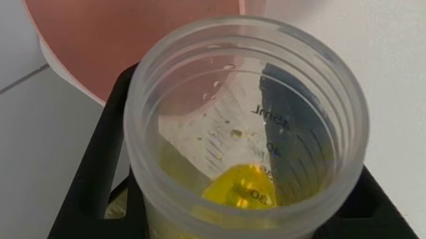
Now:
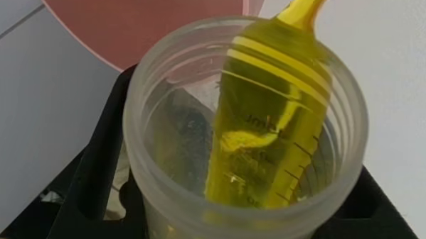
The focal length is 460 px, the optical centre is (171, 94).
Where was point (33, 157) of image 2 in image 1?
[17, 233]
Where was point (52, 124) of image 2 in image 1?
[39, 198]
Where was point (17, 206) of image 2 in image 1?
out of view
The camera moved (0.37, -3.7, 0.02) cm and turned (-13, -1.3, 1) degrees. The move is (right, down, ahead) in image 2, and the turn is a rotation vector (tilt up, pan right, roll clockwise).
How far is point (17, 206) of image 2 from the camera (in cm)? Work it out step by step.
In image 1: out of view, so can't triangulate
Depth ~ 63.1 cm
